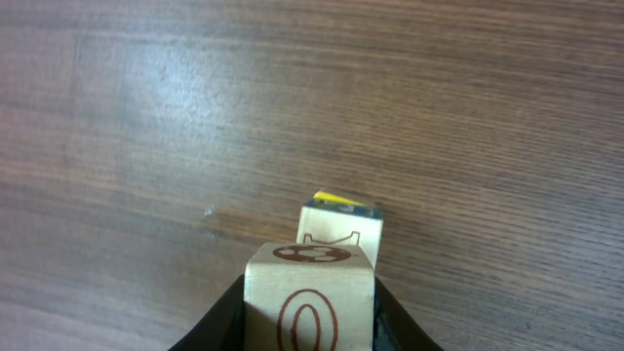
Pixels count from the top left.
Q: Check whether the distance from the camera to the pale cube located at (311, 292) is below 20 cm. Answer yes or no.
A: yes
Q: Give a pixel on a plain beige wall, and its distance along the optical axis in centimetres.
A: not found
